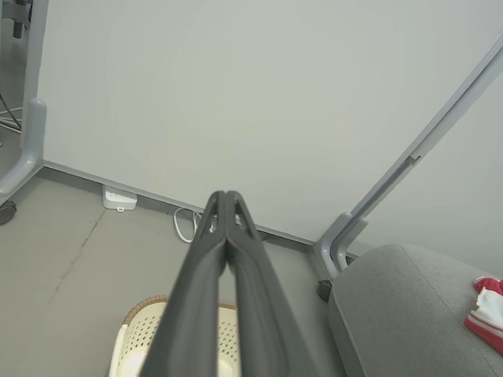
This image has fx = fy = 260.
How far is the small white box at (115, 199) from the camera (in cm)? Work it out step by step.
Real span ~ 9.6 cm
Edges: (103, 196), (135, 205)
Span in pixels = sqrt((135 - 103)**2 + (205 - 196)**2) = 33 px
Distance from the camera = focal length * real span / span in pixels = 260 * 9.6 / 33 = 75.6 cm
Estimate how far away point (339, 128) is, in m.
0.70
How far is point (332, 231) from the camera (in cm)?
91.4
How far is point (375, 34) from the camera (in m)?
0.58
